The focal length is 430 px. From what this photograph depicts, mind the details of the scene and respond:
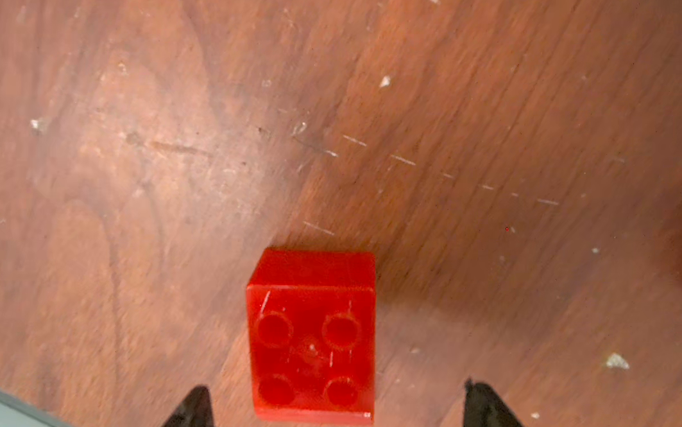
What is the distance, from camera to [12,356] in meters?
0.14

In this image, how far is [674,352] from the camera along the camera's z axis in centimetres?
12.8

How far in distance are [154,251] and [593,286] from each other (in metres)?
0.12

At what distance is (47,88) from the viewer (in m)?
0.11

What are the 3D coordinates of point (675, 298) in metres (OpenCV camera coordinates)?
(0.093, 0.021, 0.122)

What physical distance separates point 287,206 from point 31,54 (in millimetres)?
76

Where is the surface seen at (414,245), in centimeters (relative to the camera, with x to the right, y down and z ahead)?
(2.0, 0.8, 12.0)

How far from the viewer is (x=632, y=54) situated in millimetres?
102

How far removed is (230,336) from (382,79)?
0.08 meters

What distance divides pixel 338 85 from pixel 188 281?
0.224 ft

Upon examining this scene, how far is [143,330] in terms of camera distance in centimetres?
13.5

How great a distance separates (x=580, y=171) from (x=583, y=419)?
0.240 ft

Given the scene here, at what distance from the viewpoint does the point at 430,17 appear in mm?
101

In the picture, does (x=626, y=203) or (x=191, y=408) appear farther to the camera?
(x=626, y=203)

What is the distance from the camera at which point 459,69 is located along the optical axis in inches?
4.13

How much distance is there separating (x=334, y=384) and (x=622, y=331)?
0.08 m

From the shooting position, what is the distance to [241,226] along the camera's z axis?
122 mm

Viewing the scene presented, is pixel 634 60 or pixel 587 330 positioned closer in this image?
pixel 634 60

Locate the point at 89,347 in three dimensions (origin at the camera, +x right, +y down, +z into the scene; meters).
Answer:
(-0.078, 0.038, 0.139)

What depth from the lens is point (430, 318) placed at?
0.13 meters
